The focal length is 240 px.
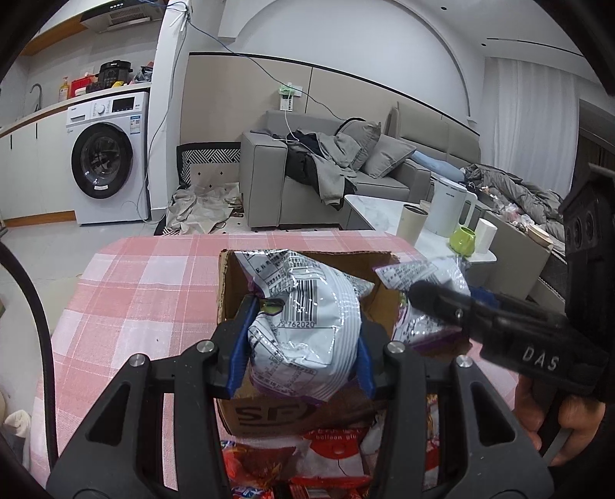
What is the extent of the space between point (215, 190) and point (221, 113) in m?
0.772

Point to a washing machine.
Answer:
(103, 161)

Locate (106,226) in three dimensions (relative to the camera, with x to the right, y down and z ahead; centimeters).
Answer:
(-157.1, -11.6, 141.2)

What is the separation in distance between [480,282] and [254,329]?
1394 mm

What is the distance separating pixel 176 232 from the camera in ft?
4.474

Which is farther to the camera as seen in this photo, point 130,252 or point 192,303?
point 130,252

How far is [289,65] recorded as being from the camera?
1874 mm

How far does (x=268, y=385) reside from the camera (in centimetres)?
9.1

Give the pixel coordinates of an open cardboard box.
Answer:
(227, 276)

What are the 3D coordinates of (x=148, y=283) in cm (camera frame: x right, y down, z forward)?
(-28.4, 7.9, 36.5)

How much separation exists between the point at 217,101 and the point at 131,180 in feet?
3.674

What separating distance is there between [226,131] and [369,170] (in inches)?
56.32

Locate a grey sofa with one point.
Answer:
[269,173]

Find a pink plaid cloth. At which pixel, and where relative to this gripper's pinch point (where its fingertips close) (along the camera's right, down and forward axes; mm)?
[153, 288], offset (-266, 50, 229)

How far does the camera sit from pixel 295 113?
2.062 m

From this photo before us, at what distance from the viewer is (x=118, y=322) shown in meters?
0.272

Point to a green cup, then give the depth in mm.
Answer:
(463,240), 893 mm

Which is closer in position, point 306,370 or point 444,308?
point 306,370

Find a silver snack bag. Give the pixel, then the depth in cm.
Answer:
(308, 307), 9.7 cm

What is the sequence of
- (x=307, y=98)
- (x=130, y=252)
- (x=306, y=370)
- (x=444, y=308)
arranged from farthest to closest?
(x=307, y=98) → (x=130, y=252) → (x=444, y=308) → (x=306, y=370)

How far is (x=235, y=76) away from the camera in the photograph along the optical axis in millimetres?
1782

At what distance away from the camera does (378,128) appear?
73.91 inches

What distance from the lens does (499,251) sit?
1.049m
